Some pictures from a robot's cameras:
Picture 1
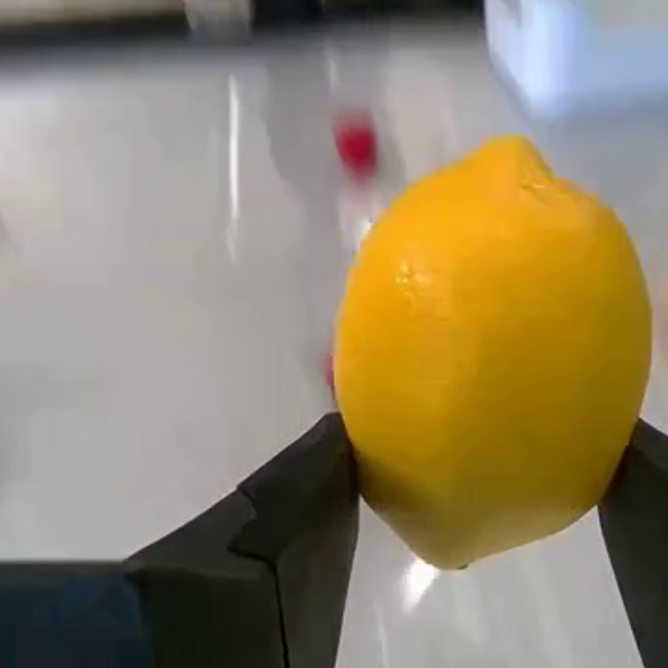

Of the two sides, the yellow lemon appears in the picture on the right.
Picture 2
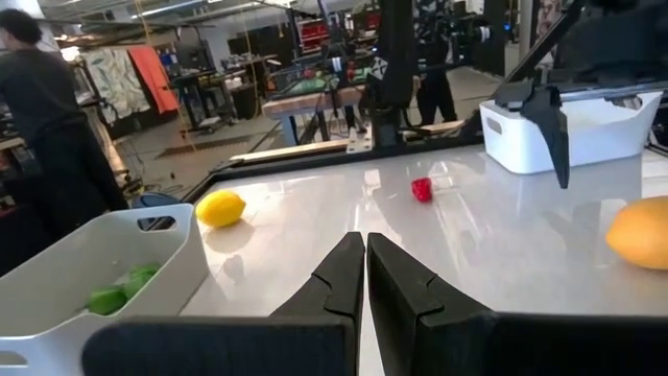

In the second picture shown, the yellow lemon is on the left.
